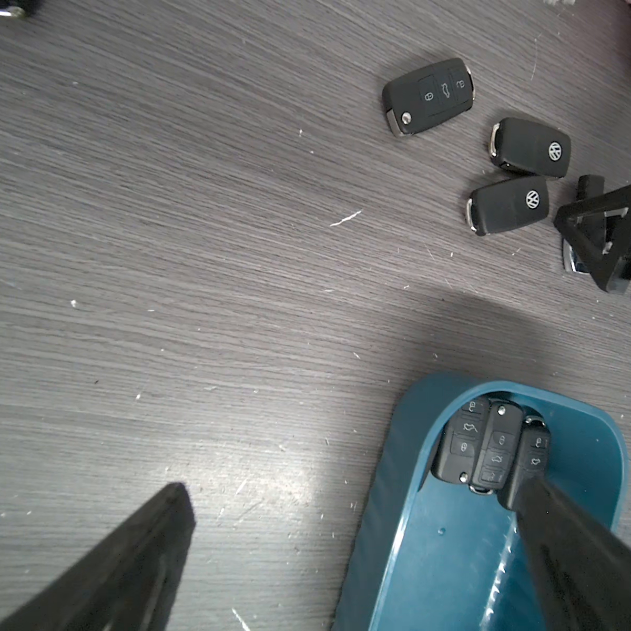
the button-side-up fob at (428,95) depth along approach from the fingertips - 19.9 centimeters
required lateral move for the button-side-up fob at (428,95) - Right
